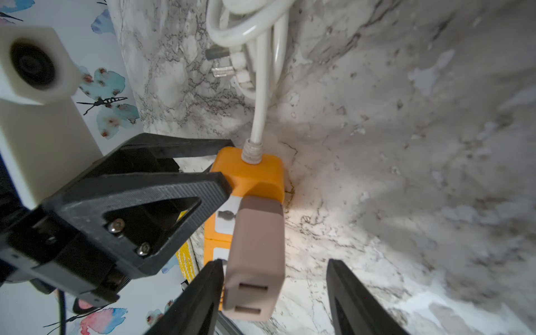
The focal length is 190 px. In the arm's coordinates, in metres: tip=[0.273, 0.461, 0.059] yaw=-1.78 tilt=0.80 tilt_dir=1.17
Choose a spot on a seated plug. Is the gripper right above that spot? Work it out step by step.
Seated plug: at (256, 246)
Where the gripper would land: (270, 273)
Offset right in the picture ≈ -0.003 m
Offset up in the picture ≈ 0.018 m
Picture right, in the arm's axes = (cos(yaw), sin(yaw)) = (cos(-1.78), sin(-1.78)) = (-0.208, -0.978)
Picture up, in the arm's axes = (-sin(yaw), cos(yaw)) = (0.978, -0.208)
Move = offset right × picture right + offset up × picture up = -0.003 × (-0.208, -0.978) + 0.018 × (0.978, -0.208) = (0.018, -0.001) m
New position = tip + move = (0.273, 0.461) + (0.018, -0.001) = (0.291, 0.460) m
Distance to move = √(0.018² + (-0.001)²) = 0.018 m
Lined up (within 0.02 m)? 0.018 < 0.02, so yes
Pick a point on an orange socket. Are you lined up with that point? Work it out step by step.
Orange socket: at (249, 174)
Where the gripper would land: (270, 273)
Offset right in the picture ≈ -0.031 m
Offset up in the picture ≈ 0.038 m
Picture right, in the arm's axes = (cos(yaw), sin(yaw)) = (cos(-1.78), sin(-1.78)) = (-0.208, -0.978)
Picture up, in the arm's axes = (-sin(yaw), cos(yaw)) = (0.978, -0.208)
Move = offset right × picture right + offset up × picture up = -0.031 × (-0.208, -0.978) + 0.038 × (0.978, -0.208) = (0.044, 0.022) m
New position = tip + move = (0.273, 0.461) + (0.044, 0.022) = (0.317, 0.483) m
Distance to move = √(0.044² + 0.022²) = 0.049 m
Lined up (within 0.02 m)? 0.049 ≥ 0.02, so no
